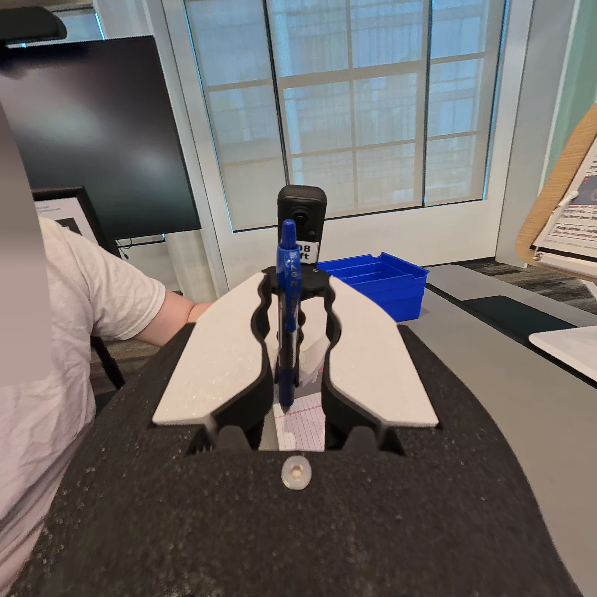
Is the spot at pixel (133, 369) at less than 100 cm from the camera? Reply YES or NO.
NO
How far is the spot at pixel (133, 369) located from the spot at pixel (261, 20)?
About 323 cm, straight-line.
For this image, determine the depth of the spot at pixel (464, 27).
That's 241 cm.
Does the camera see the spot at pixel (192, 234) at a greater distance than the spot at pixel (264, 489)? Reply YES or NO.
YES
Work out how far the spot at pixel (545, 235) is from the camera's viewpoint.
I'd estimate 36 cm.
